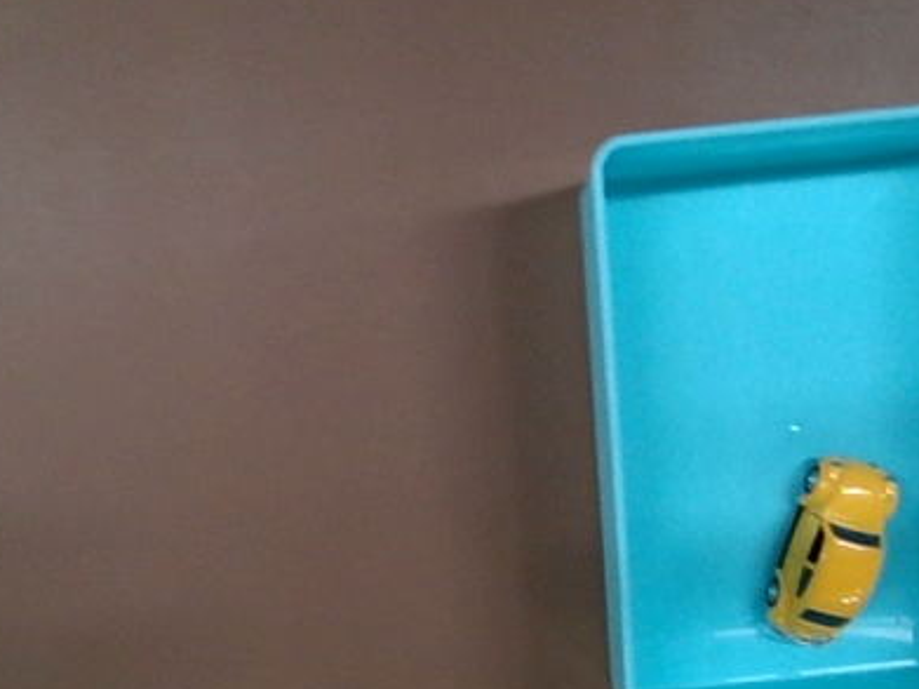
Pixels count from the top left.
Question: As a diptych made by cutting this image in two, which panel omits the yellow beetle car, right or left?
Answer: left

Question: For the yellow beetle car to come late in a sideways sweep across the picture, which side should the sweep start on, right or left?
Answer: left

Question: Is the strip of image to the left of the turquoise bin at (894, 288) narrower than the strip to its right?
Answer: no

